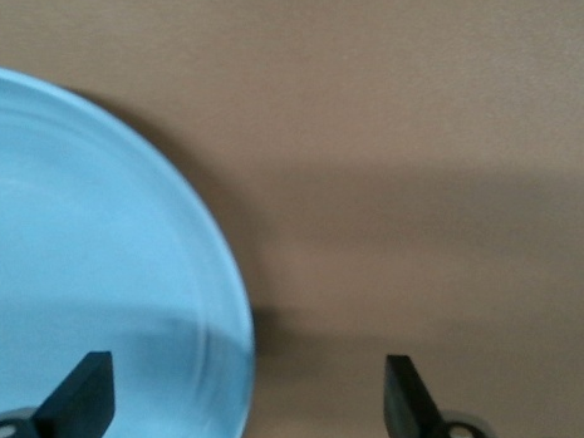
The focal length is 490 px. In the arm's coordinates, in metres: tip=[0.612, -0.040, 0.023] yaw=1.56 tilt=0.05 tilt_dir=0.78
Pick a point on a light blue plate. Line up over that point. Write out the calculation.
Light blue plate: at (44, 239)
Spot straight below the gripper: (254, 359)
Gap right in the picture ~ -0.074 m
Gap up in the picture ~ 0.042 m
Picture right, in the arm's axes = (cos(yaw), sin(yaw)) = (cos(1.56), sin(1.56)) = (0.011, 1.000)
Picture up, in the arm's axes = (-sin(yaw), cos(yaw)) = (-1.000, 0.011)
Move = gap right * picture right + gap up * picture up = -0.074 * (0.011, 1.000) + 0.042 * (-1.000, 0.011) = (-0.043, -0.074) m
Target = tip + move = (0.612, -0.040) + (-0.043, -0.074) = (0.569, -0.114) m
Length of the move = sqrt((-0.043)**2 + (-0.074)**2) = 0.086 m
Already lined up (within 0.02 m)? 0.086 >= 0.02, so no
